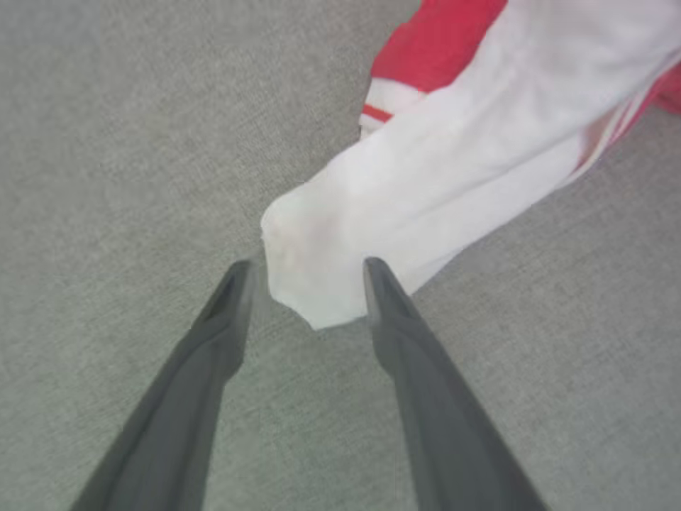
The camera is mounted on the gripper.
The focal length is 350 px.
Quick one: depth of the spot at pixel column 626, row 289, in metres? Roughly 0.141 metres.
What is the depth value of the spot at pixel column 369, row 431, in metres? The depth is 0.139 metres.
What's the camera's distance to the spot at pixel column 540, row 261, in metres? 0.140 metres from the camera.
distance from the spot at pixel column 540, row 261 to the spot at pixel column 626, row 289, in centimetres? Just about 3.7 centimetres.
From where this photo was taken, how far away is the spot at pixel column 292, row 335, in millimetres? I'd estimate 140 millimetres.
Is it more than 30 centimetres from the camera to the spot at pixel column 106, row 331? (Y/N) N
